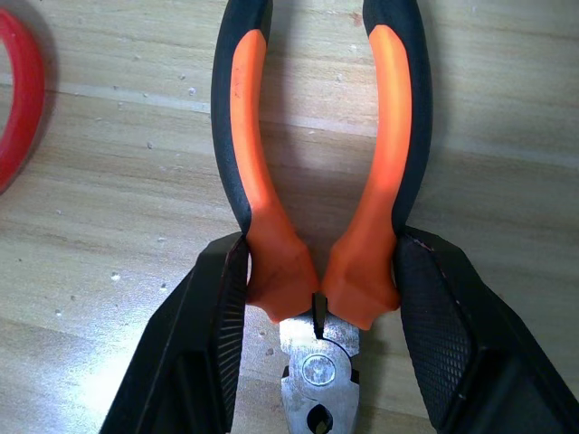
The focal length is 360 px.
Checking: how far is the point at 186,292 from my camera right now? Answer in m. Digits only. 0.069
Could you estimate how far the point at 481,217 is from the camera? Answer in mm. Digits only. 104
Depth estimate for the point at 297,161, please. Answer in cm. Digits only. 11.0
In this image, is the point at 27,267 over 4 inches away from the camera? Yep.
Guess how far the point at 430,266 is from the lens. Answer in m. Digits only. 0.073
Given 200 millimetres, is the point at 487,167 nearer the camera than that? Yep.
